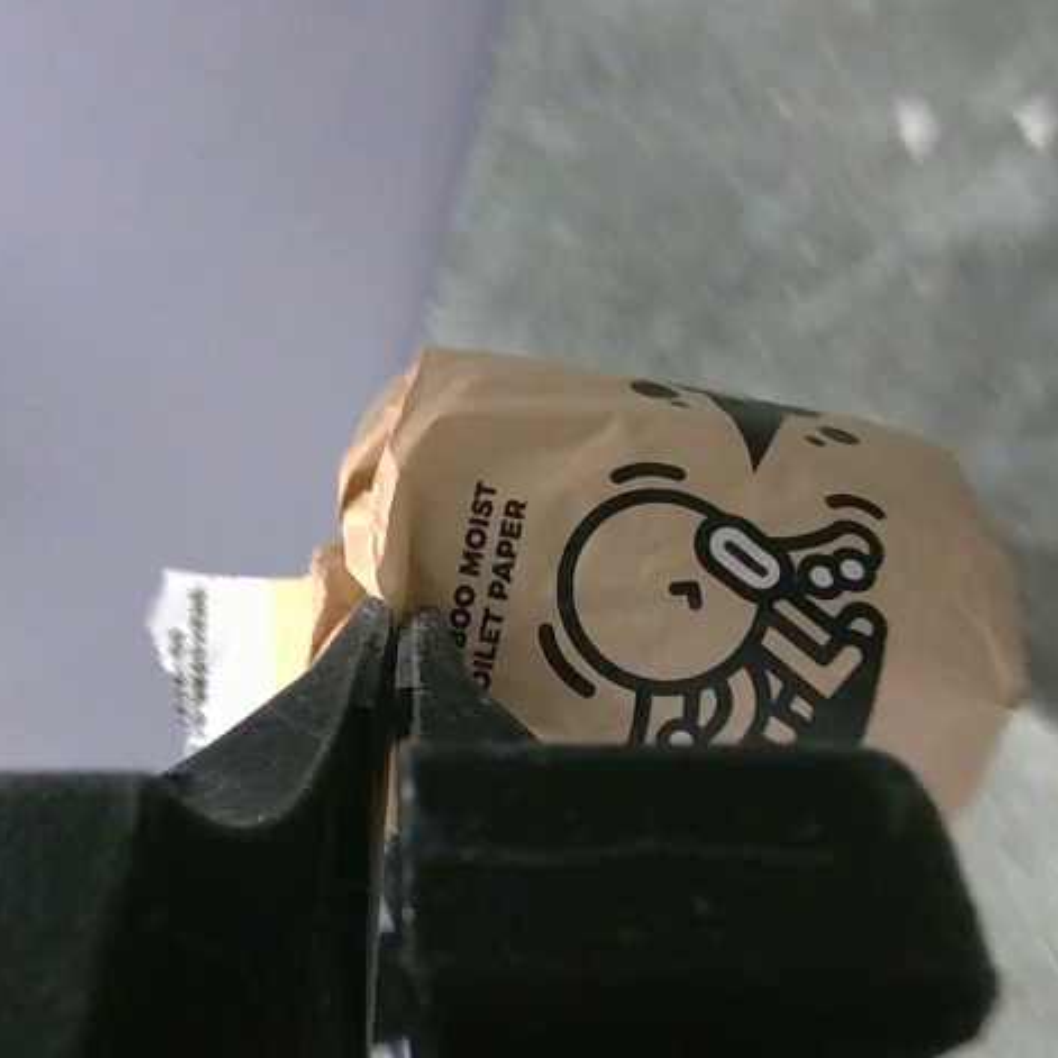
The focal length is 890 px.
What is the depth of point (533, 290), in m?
0.471
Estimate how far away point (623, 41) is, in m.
0.406
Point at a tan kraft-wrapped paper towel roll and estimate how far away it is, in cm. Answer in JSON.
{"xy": [657, 562], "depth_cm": 15.1}
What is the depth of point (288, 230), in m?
0.556
